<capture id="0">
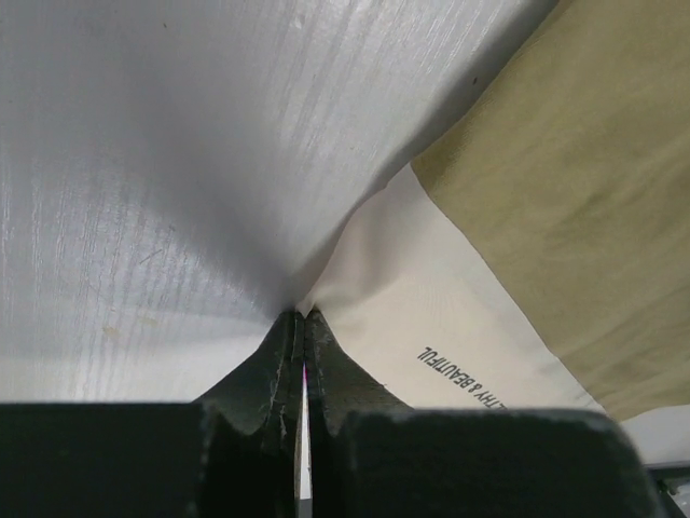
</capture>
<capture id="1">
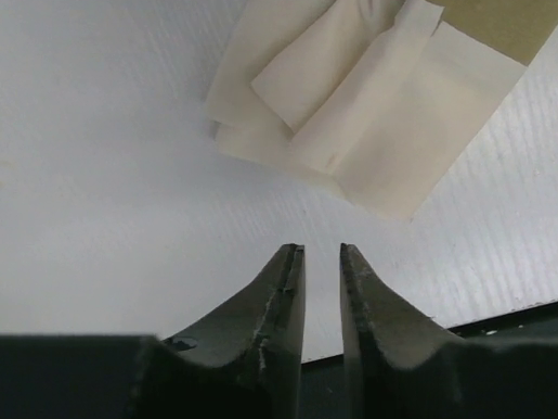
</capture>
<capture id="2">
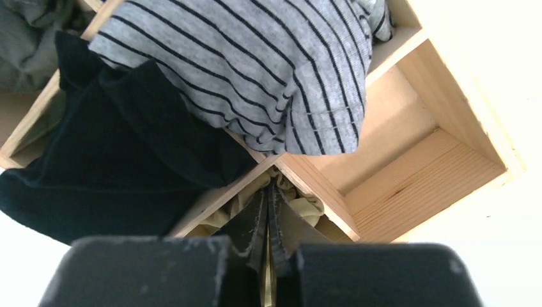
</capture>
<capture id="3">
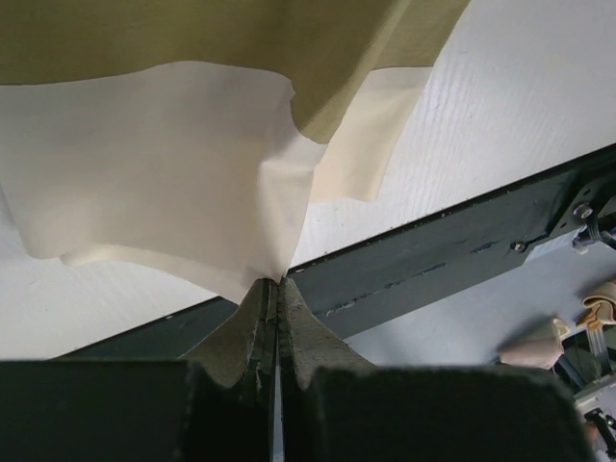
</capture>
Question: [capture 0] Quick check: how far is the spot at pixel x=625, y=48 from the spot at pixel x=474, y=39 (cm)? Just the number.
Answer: 4

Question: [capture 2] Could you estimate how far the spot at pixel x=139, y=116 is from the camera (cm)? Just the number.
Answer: 8

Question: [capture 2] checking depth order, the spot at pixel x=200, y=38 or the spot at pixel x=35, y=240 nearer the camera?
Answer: spot at pixel x=200, y=38

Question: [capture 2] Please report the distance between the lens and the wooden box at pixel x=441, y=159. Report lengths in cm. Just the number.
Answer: 15

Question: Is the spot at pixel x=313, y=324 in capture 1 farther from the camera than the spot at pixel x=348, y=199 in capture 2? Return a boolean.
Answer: true

